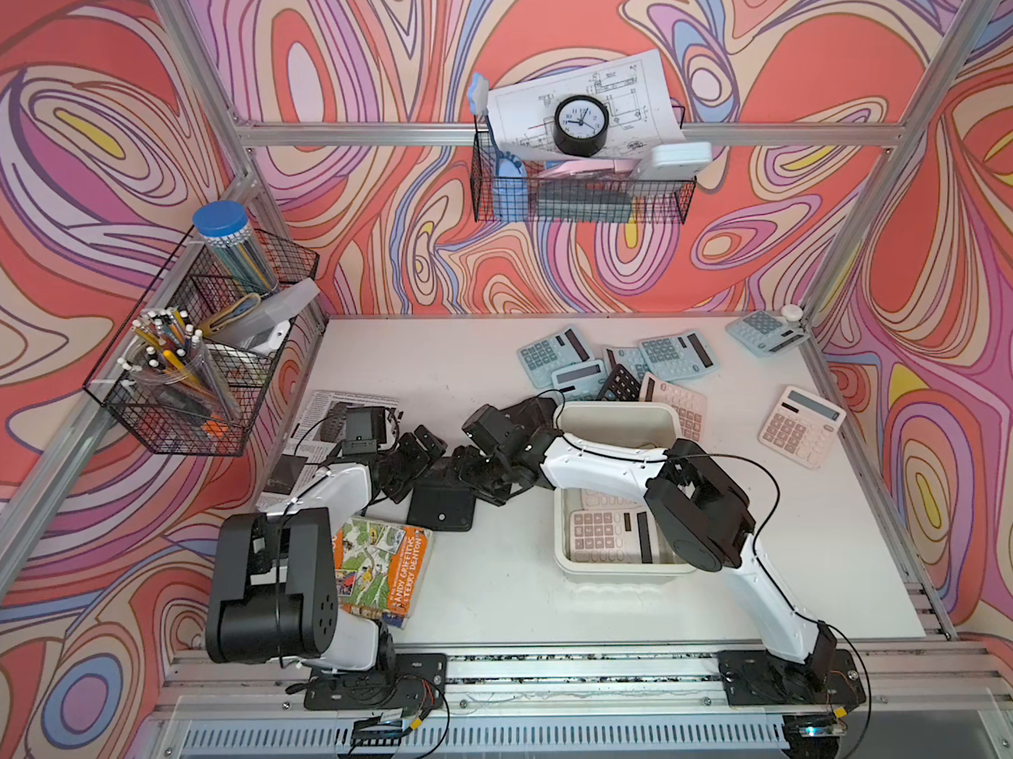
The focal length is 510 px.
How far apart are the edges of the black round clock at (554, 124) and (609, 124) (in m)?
0.086
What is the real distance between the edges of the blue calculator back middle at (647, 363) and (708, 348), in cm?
14.6
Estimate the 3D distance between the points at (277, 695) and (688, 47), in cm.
118.3
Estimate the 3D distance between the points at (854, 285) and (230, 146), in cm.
125.2
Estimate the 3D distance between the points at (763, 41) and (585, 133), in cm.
33.1
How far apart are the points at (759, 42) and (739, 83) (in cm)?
6.5
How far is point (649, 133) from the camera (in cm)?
83.7
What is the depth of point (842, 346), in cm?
113.8
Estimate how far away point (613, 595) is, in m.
0.835
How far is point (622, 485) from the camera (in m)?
0.599
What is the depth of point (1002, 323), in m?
0.735
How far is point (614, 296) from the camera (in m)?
1.236
